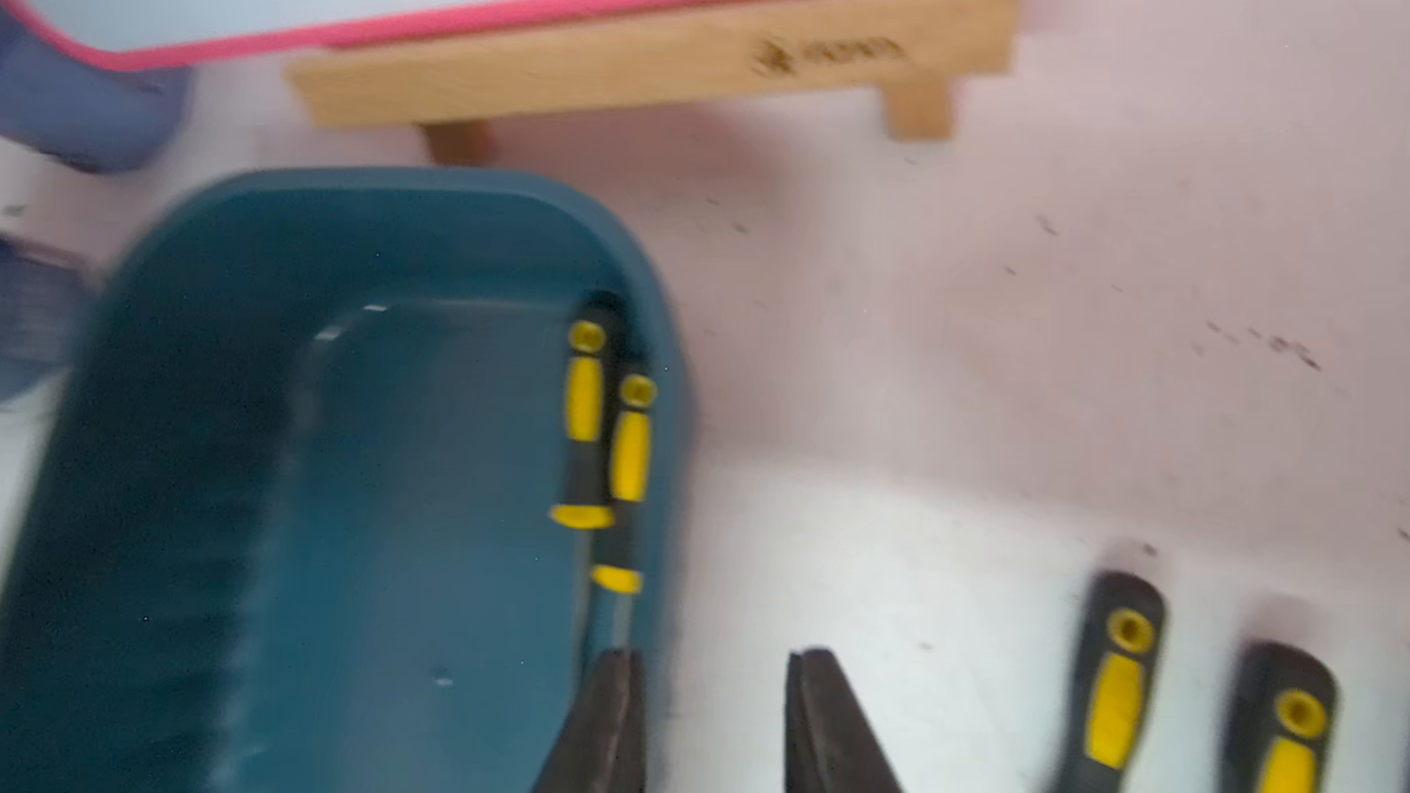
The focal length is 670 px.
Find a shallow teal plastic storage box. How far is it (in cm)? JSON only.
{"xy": [276, 685], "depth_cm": 20.4}
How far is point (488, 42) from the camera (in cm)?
17.1
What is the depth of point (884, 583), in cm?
18.0
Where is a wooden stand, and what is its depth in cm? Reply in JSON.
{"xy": [895, 36], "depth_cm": 15.6}
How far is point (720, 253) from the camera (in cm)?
21.0
